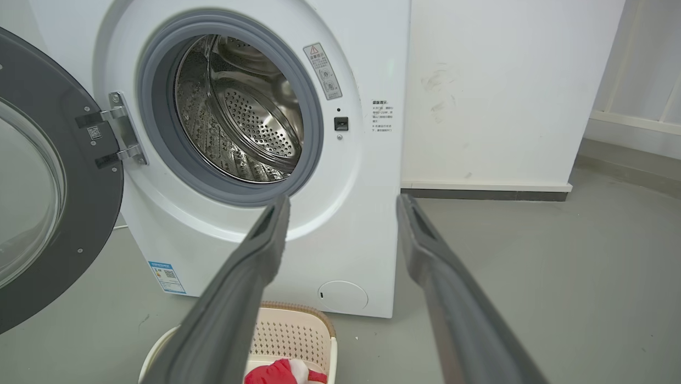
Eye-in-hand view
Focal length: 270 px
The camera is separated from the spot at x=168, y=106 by 52.4 cm.
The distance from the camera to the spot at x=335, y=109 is 42.9 cm.
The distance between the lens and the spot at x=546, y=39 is 80.9 cm.
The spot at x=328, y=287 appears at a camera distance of 61.6 cm.
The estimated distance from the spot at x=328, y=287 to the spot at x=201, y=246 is 30.3 cm.
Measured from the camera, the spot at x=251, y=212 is 56.2 cm away.
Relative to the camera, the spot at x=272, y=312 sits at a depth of 55.4 cm.
